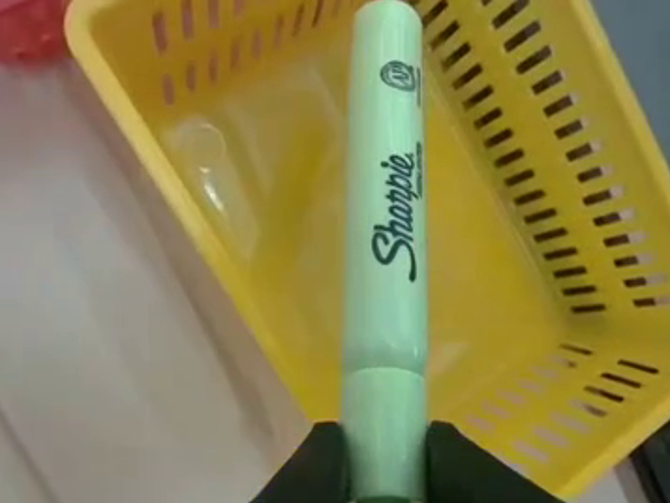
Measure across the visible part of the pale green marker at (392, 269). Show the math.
Real span ≈ 1.6 cm
Edges: (346, 269), (426, 269)
Span in the image = 426 - 346 = 80 px
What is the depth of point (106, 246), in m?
0.175
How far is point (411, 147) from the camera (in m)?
0.126
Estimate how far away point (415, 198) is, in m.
0.122
